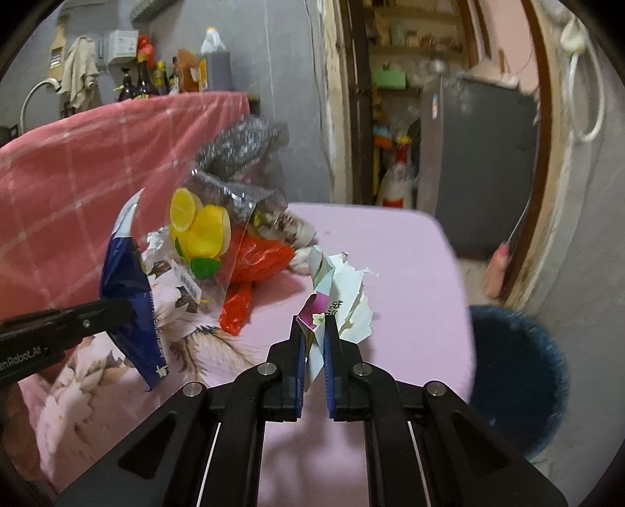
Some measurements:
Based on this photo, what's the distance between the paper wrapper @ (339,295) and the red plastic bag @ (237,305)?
Somewhere around 10.2 cm.
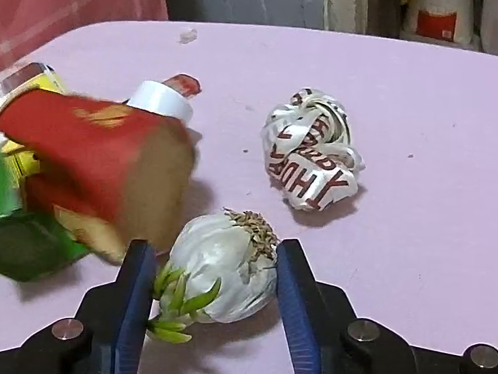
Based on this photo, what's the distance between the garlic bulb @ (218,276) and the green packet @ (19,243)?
Somewhere around 7.3 cm.
